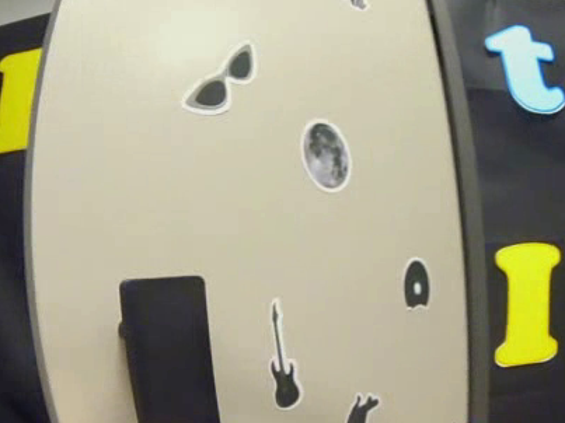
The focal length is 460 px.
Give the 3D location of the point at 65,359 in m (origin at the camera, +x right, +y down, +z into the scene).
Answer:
(-0.080, 0.059, 0.141)

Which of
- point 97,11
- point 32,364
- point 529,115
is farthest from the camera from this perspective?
point 529,115

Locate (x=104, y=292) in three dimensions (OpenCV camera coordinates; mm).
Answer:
(-68, 34, 159)

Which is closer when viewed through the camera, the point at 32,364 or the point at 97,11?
the point at 97,11

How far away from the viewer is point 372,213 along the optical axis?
0.288 metres

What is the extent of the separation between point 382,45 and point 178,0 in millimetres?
189

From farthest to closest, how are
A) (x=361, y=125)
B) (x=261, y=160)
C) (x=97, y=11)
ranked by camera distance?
(x=361, y=125)
(x=261, y=160)
(x=97, y=11)

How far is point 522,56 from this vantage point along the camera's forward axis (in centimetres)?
90.4

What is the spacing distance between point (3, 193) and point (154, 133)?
26.22 inches

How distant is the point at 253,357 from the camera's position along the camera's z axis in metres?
0.205

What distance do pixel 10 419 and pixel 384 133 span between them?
0.794 m

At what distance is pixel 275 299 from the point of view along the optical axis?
22.1 cm

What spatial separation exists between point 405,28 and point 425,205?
189mm

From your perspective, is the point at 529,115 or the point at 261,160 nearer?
the point at 261,160

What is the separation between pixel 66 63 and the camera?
0.520ft

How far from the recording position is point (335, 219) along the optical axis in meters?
0.262

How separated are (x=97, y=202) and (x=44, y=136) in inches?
1.41

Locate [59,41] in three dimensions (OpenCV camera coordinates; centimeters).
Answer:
(-9.3, -8.0, 15.7)

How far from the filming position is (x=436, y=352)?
324 mm

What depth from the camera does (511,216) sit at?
2.866ft

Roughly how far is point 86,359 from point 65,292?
0.096 ft

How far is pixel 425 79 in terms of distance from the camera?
0.375 metres
